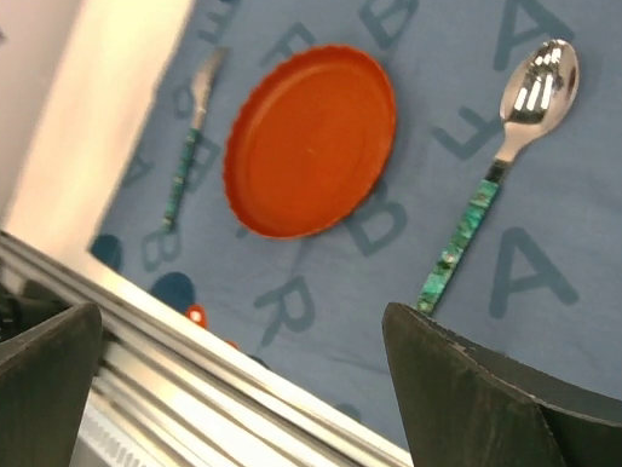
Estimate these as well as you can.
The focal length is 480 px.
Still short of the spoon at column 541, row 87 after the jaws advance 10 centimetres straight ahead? Yes
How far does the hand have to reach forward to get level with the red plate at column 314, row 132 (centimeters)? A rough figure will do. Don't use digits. Twenty-seven centimetres
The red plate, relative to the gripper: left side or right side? Right
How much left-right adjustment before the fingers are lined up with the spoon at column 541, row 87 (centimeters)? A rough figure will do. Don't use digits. Twenty centimetres to the right
